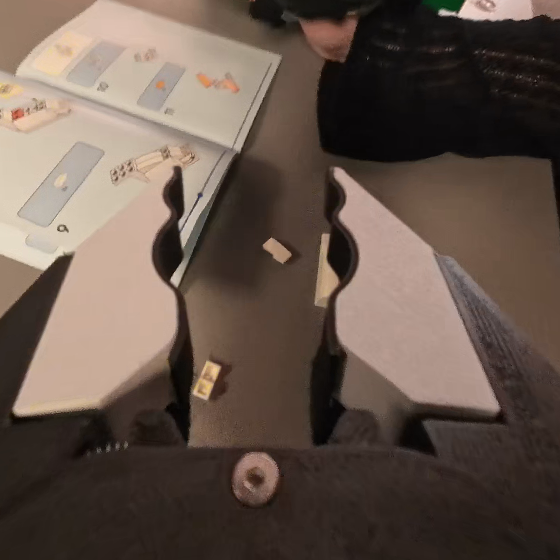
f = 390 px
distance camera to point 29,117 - 0.207 m
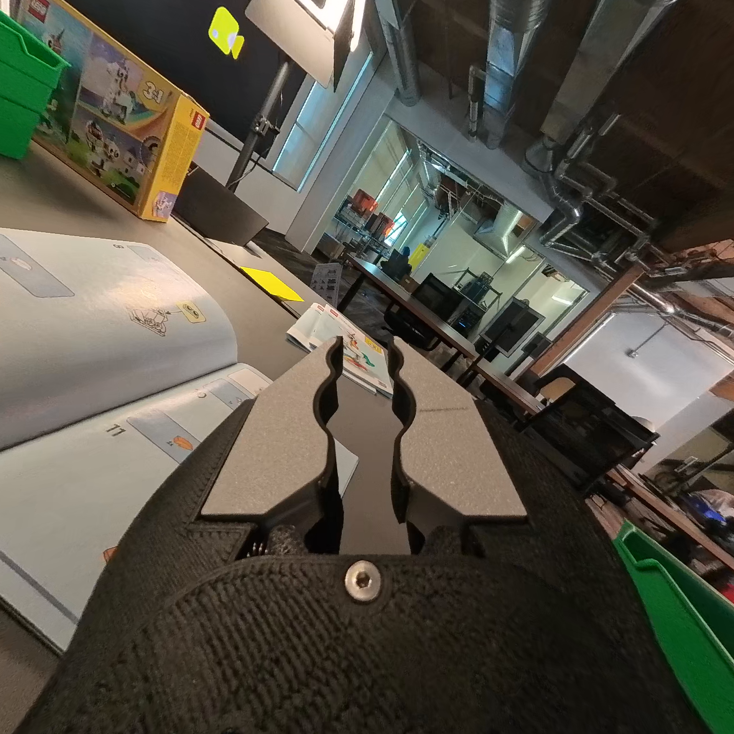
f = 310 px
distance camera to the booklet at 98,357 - 0.152 m
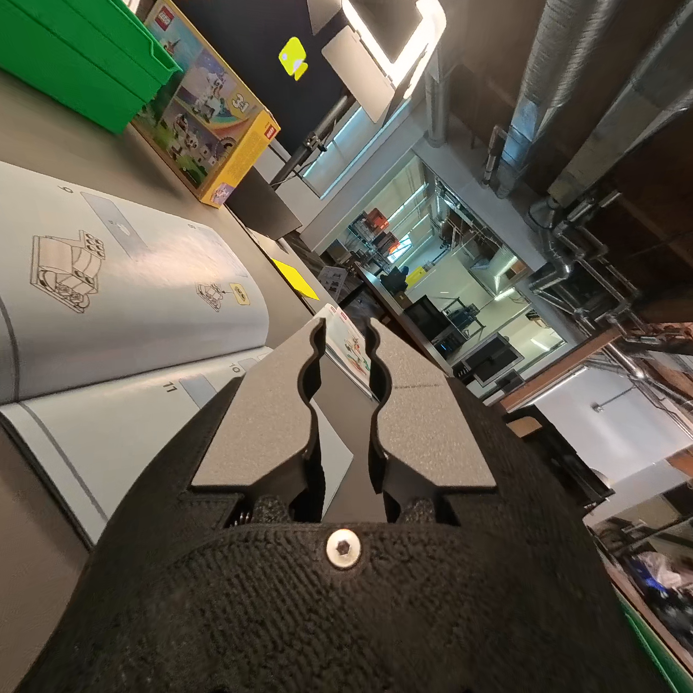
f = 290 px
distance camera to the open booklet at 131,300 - 0.148 m
